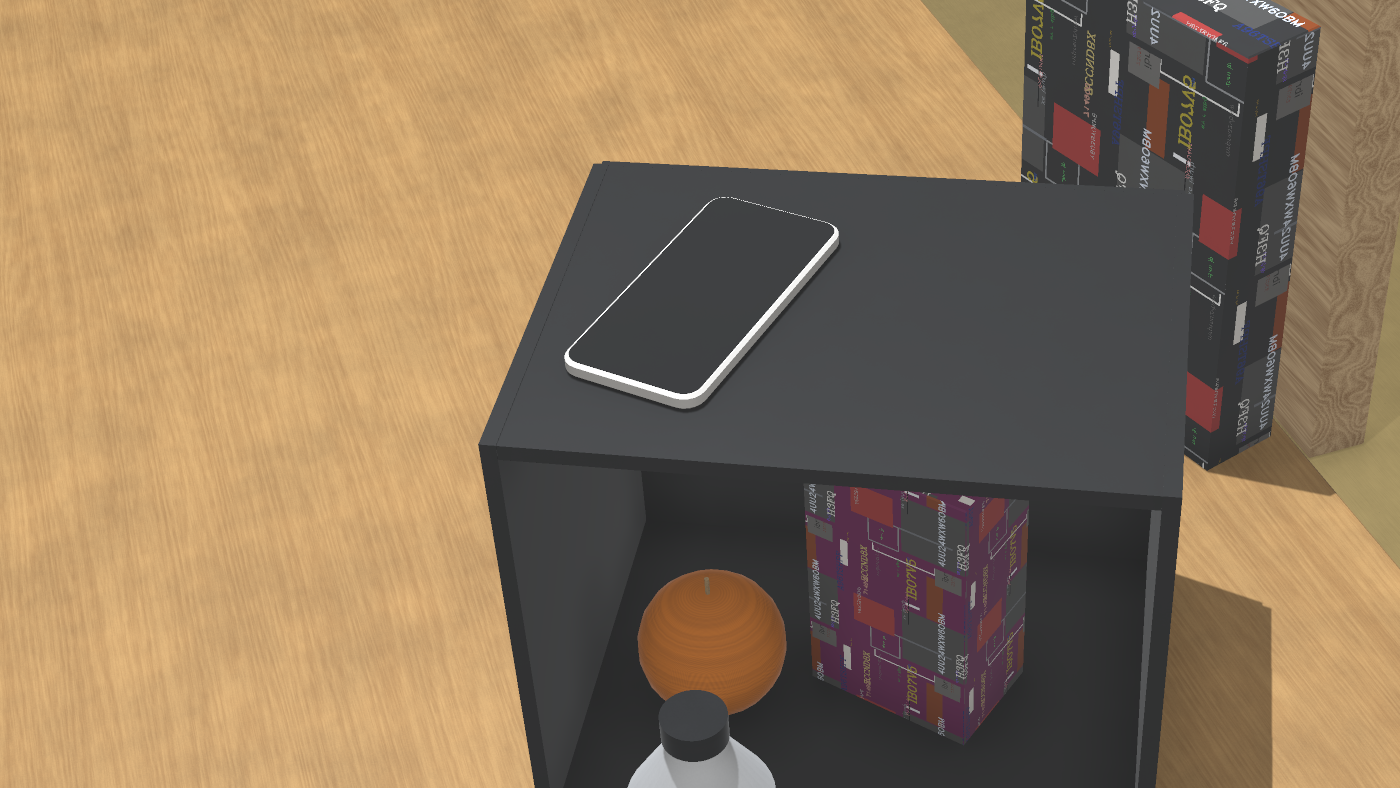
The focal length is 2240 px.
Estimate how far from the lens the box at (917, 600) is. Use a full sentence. The depth at the box at (917, 600) is 111.1 cm.
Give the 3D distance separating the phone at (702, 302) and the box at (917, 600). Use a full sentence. Measured point to point, the phone at (702, 302) and the box at (917, 600) are 19.3 cm apart.
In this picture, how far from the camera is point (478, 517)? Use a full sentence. The camera's distance to point (478, 517) comes out to 133.0 cm.
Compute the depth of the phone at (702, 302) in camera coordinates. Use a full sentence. The phone at (702, 302) has a depth from the camera of 104.2 cm.
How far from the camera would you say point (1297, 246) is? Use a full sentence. The z-distance from the camera to point (1297, 246) is 264.3 cm.
